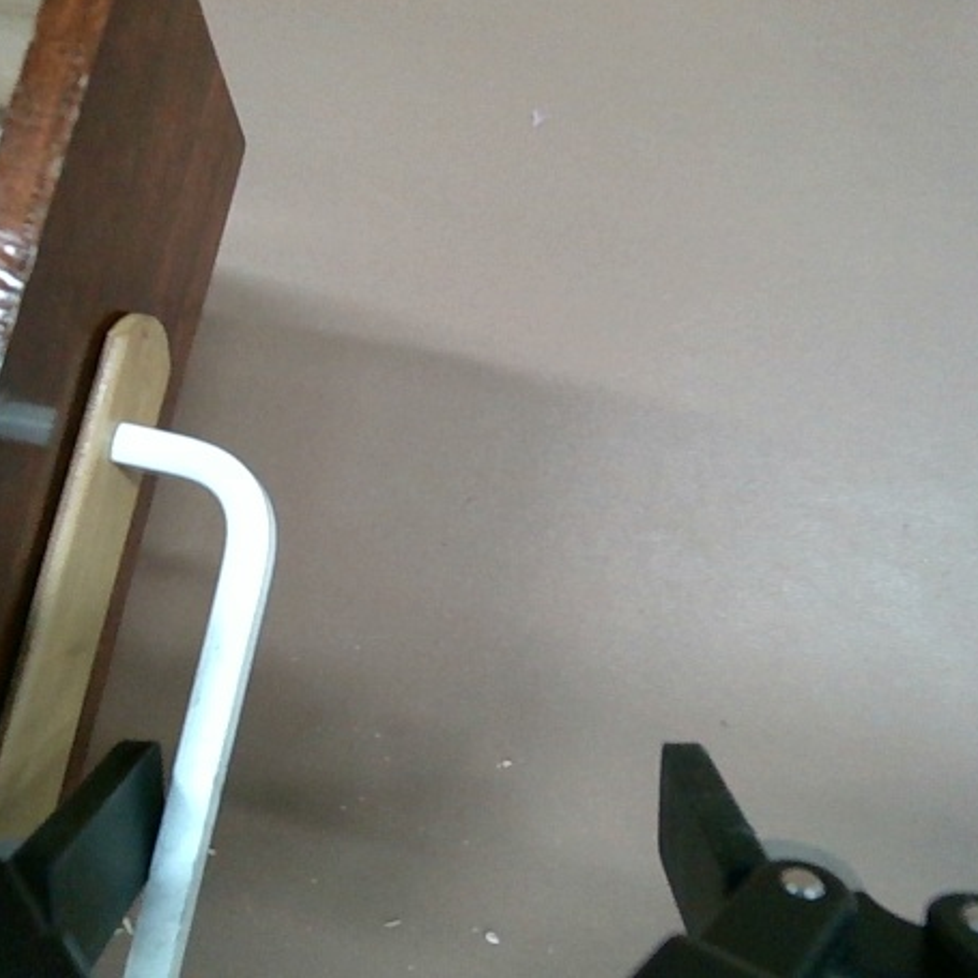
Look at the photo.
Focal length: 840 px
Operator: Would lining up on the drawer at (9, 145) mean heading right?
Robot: No.
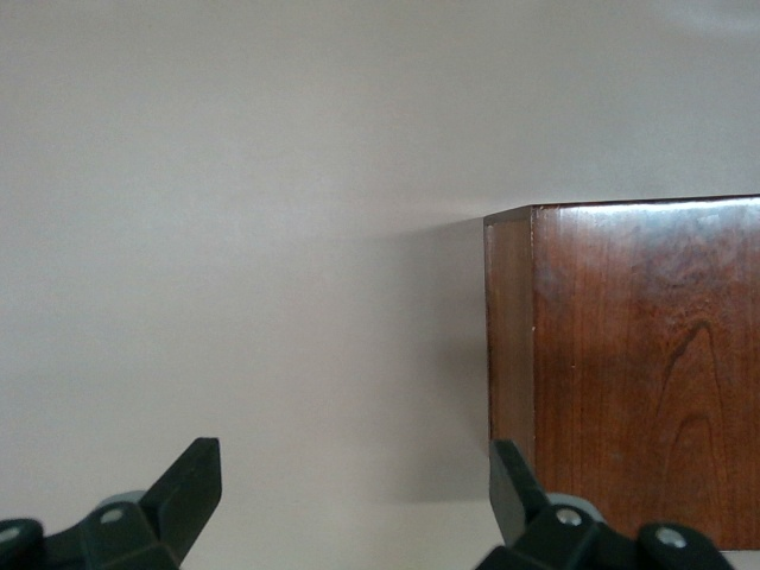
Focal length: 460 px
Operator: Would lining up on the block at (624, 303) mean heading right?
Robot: Yes.
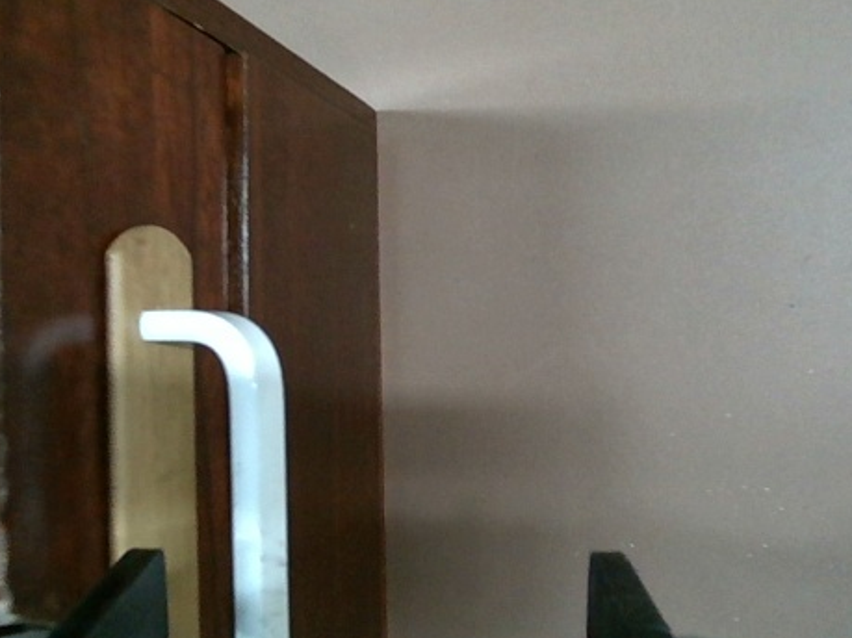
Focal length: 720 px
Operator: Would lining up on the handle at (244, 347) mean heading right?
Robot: No.
